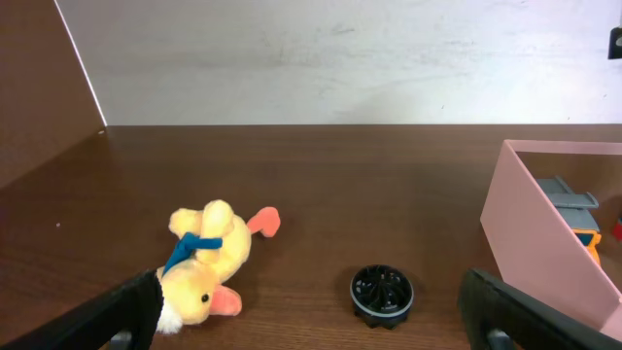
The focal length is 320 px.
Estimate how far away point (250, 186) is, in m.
0.453
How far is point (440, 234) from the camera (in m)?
0.348
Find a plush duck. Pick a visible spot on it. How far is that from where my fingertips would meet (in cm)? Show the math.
Where the fingertips would meet: pixel (310, 287), depth: about 9.5 cm
Plush duck: pixel (212, 231), depth: about 27.1 cm
Ahead = object depth - fingertip depth = 27.1 - 9.5 = 17.6 cm
Right of the fingertips: about -8.6 cm
Down from the fingertips: about 1.4 cm
Total distance = sqrt(ahead^2 + right^2 + down^2) = sqrt(17.6^2 + (-8.6)^2 + 1.4^2) = 19.6 cm
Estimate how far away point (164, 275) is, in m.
0.253
